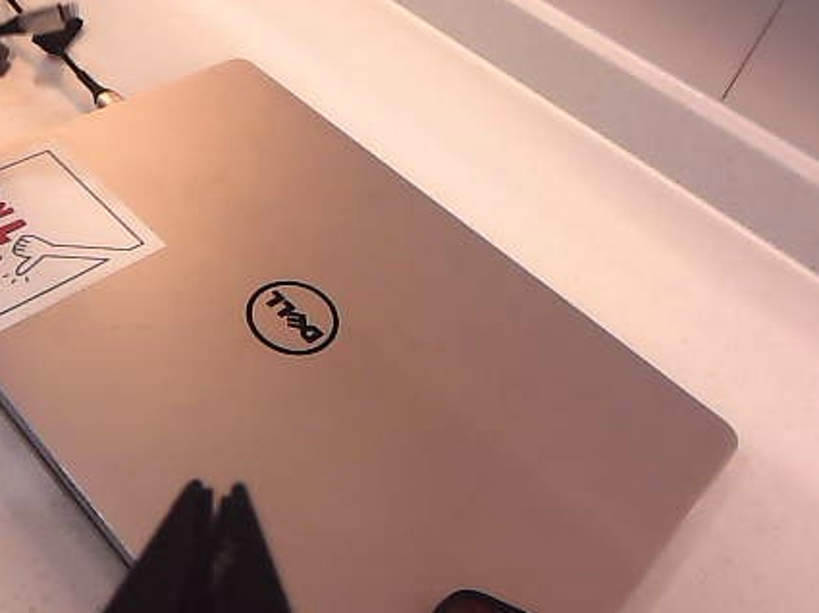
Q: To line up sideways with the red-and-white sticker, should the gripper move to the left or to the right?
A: Left
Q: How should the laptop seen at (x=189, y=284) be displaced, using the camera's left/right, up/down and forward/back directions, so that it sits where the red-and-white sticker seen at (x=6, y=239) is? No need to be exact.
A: 8 centimetres left, then 2 centimetres up, then 0 centimetres forward
